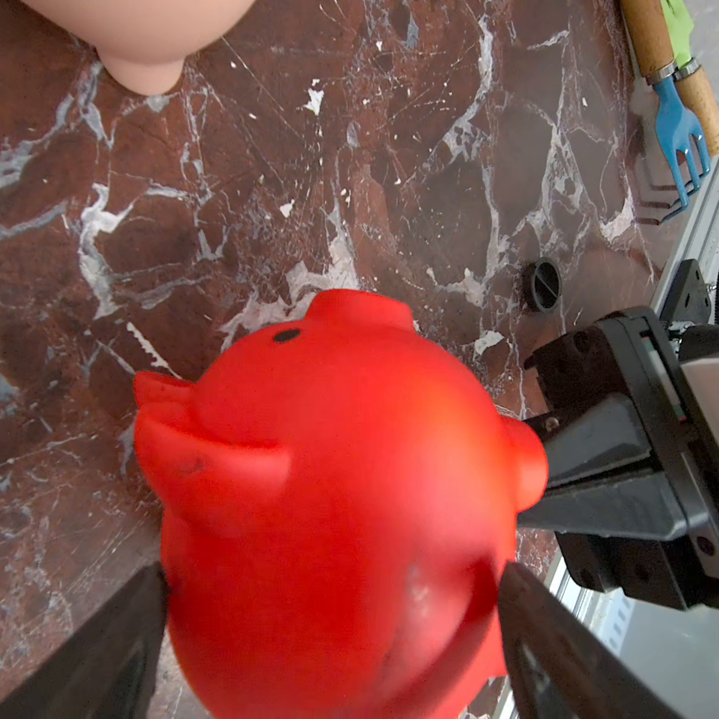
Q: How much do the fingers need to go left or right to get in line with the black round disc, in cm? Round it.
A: 14 cm right.
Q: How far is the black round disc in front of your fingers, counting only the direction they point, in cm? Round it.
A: 20 cm.
